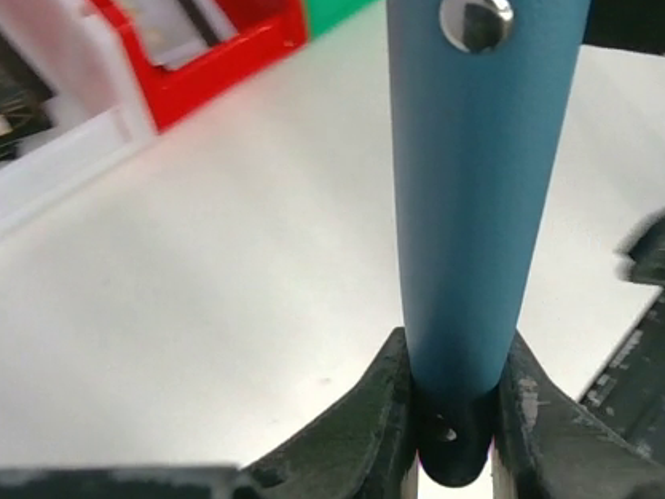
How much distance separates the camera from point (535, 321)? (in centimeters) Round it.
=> About 50 centimeters.
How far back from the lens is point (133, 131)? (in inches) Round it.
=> About 16 inches.
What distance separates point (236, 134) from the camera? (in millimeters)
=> About 458 millimeters.
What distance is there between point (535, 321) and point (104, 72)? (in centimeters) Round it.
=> About 33 centimeters.
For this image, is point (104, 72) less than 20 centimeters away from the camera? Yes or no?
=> No.
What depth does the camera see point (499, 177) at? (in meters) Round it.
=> About 0.07 meters.
